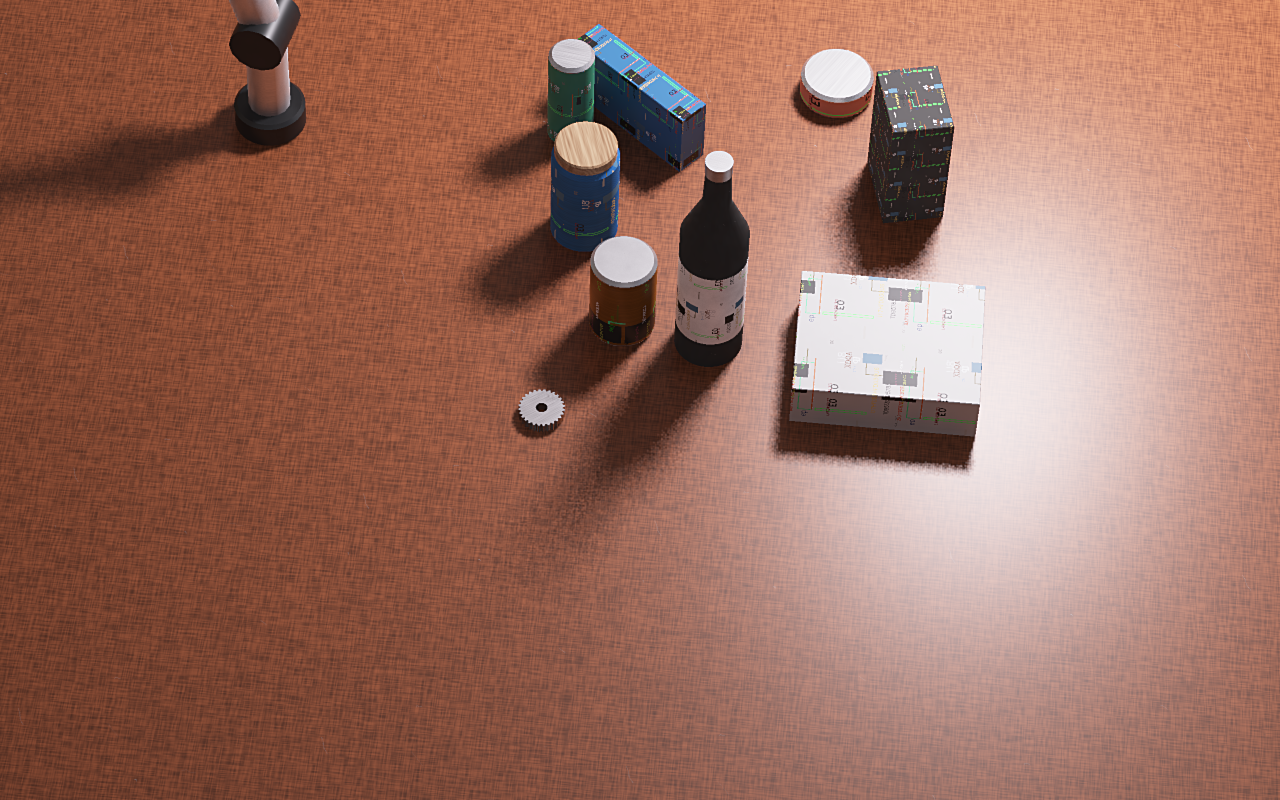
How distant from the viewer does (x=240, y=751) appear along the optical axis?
4.261m

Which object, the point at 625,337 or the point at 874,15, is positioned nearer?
the point at 625,337

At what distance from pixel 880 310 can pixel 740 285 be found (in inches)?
6.82

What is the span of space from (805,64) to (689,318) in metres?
0.445

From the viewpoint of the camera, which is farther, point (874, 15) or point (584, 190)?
point (874, 15)

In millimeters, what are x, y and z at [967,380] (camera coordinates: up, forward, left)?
(21, 4515, -357)

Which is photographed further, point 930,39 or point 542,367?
point 930,39

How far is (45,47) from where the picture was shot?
486.2 centimetres

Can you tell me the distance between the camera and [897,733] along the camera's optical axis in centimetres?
429.6

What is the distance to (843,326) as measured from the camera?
4.557 m

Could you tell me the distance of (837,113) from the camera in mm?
4814

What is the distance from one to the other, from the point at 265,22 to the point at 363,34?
0.264 m

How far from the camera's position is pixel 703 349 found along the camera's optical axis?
14.986 feet

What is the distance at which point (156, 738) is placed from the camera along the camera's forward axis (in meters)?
4.268

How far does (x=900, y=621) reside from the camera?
14.384ft

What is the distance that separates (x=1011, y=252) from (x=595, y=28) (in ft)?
1.795

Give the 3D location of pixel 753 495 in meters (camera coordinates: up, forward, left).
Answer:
(-0.103, 4.482, -0.123)

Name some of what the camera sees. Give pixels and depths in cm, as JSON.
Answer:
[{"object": "jar", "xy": [584, 186], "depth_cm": 459.4}]
